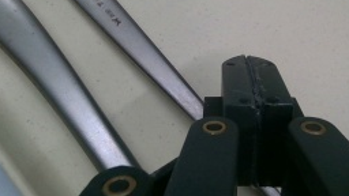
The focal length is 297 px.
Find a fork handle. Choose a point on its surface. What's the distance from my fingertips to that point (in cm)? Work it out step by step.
Where the fingertips would meet: at (241, 83), depth ≈ 11.2 cm
Fork handle: at (124, 37), depth ≈ 11.6 cm
Forward = object depth − fingertip depth = 11.6 − 11.2 = 0.4 cm
Right of the fingertips ≈ -4.5 cm
Down from the fingertips ≈ -1.8 cm
Total distance = √(forward² + right² + down²) = √(0.4² + (-4.5)² + (-1.8)²) = 4.9 cm
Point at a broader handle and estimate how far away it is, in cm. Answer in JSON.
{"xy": [29, 50], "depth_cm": 10.1}
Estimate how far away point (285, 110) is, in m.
0.078
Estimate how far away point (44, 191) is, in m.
0.087
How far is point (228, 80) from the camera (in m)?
0.089
